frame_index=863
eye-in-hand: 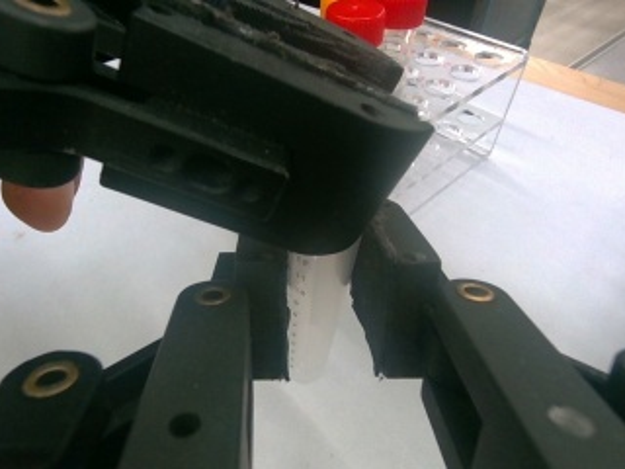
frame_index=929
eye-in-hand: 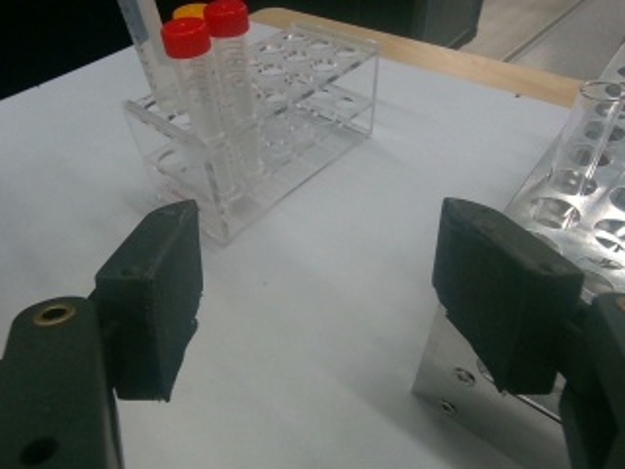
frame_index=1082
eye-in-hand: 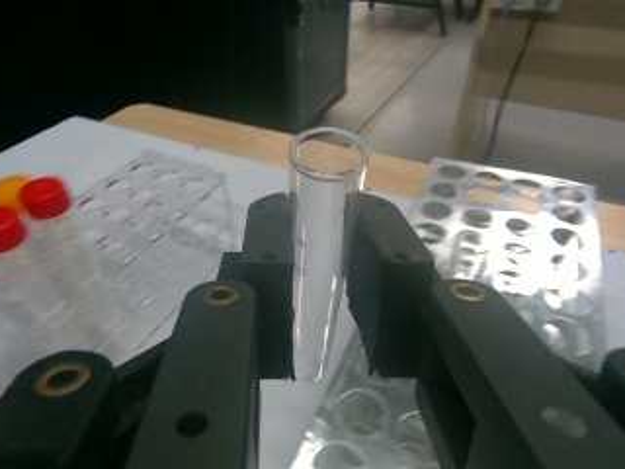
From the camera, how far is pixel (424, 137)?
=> 196.7 cm
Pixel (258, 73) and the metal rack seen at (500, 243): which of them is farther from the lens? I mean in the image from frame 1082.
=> Pixel (258, 73)
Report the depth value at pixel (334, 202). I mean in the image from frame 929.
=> 28.8 cm
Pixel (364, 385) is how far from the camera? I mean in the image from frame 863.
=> 18.6 cm
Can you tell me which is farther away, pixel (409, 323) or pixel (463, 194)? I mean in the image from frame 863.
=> Pixel (463, 194)
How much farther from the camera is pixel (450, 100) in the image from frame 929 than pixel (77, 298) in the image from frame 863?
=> 16.0 cm
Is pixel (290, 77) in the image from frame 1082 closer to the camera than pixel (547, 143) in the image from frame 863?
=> No
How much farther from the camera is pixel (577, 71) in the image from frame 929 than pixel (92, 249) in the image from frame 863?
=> 165.5 cm
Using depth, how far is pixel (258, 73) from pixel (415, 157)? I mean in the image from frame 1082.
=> 76.3 cm
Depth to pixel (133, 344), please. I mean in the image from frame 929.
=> 7.3 cm
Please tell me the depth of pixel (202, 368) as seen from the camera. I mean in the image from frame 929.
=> 20.7 cm
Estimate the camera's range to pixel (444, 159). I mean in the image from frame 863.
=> 29.3 cm
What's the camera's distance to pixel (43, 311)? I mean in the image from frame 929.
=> 6.8 cm
